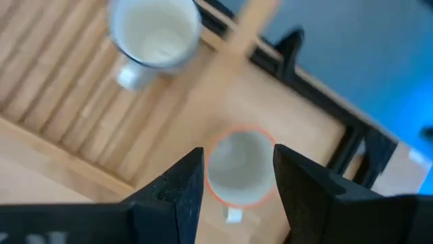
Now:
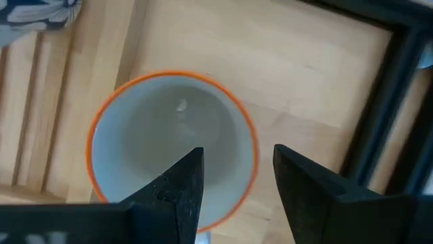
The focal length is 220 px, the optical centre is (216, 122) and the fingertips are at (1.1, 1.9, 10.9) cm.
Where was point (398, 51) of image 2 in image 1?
[347, 140]
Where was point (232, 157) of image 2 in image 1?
[253, 178]
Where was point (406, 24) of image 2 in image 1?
[353, 126]
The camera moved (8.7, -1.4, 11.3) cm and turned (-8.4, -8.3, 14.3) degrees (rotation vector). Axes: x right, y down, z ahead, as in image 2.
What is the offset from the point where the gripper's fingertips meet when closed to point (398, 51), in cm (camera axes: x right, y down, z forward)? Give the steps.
Same point in image 1: (347, 140)
Lens distortion: small
Corrected for the turn = (347, 140) rotated by (8.4, 8.3, -14.3) degrees = (392, 67)
Parallax in y = 67 - 51 = 16 px
Pixels from centre = 67 - 122 = -55 px
Depth = (focal length × move down - pixels from centre × move ahead) / parallax = (220 × (-1.4) - (-55) × 11.3) / 16 = (-308 - (-621.5)) / 16 = 313.5 / 16 = 19.6 cm
Right of the camera ≈ 16.5 cm
Down from the camera ≈ -6.5 cm
Offset = (right, down, depth) - fingertips = (16.5, -6.5, 19.6) - (1.1, 1.9, 10.9) = (15.4, -8.4, 8.7) cm
Would the fingertips close on that exact spot? no
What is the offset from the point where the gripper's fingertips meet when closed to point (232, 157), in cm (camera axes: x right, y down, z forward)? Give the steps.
Same point in image 1: (253, 178)
Lens distortion: small
Corrected for the turn = (253, 178) rotated by (8.4, 8.3, -14.3) degrees = (294, 132)
Parallax in x = 294 - 232 = 62 px
Pixels from centre = 294 - 216 = 78 px
Depth = (focal length × move right - pixels from centre × move ahead) / parallax = (220 × 8.7 - 78 × 11.3) / 62 = (1914 - 881.4) / 62 = 1032.6 / 62 = 16.7 cm
Right of the camera = (x - centre x) × depth / focal length = (232 - 216) × 16.7 / 220 = 1.2 cm
Down from the camera = (y - centre y) × depth / focal length = (157 - 122) × 16.7 / 220 = 2.7 cm
Offset = (right, down, depth) - fingertips = (1.2, 2.7, 16.7) - (1.1, 1.9, 10.9) = (0.1, 0.8, 5.8) cm
Would the fingertips close on that exact spot? no
